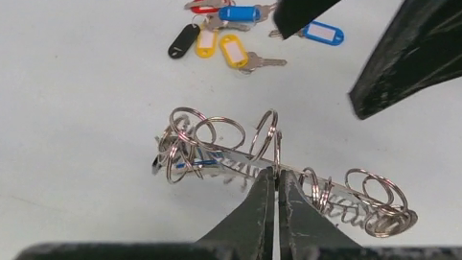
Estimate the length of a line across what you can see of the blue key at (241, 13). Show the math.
Actual size: about 4.8 cm
Endpoints: (219, 13), (260, 13)
Size in the image = 260 - 219 = 41 px
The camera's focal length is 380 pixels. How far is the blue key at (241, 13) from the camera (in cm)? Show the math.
Distance from the camera = focal length * actual size / size in the image = 380 * 4.8 / 41 = 44.5 cm
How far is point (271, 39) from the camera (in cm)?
42.9
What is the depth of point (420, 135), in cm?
37.9
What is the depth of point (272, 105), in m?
0.392
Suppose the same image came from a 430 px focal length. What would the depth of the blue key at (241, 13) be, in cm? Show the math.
Distance from the camera = focal length * actual size / size in the image = 430 * 4.8 / 41 = 50.3 cm
